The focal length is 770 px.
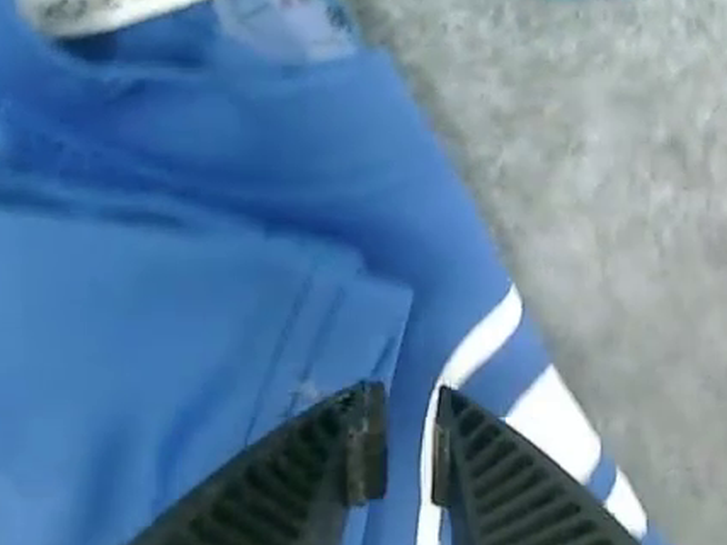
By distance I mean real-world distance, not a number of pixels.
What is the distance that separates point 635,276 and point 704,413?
35 mm

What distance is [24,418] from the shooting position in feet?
0.45

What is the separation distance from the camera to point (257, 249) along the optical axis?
127 mm

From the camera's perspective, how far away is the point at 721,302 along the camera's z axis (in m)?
0.16

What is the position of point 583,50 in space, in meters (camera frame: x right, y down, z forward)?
(0.044, -0.045, 0.152)

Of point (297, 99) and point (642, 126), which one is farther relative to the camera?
point (642, 126)

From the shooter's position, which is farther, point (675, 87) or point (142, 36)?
point (675, 87)

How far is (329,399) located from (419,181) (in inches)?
1.60

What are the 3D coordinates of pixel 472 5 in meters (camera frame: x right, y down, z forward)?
(0.021, -0.052, 0.150)

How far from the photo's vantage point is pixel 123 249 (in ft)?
0.42

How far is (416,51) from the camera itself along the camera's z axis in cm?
15.2

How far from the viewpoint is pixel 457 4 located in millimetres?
150

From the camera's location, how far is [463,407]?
0.12m

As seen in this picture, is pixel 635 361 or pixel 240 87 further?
pixel 635 361

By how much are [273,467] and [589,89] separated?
0.10m

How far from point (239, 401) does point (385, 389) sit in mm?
26

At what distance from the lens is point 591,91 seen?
0.501 feet

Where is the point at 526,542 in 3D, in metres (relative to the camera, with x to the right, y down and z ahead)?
(0.020, 0.033, 0.091)

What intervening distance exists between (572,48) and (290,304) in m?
0.08

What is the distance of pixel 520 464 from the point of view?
107 mm

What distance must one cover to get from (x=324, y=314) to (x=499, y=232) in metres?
0.05
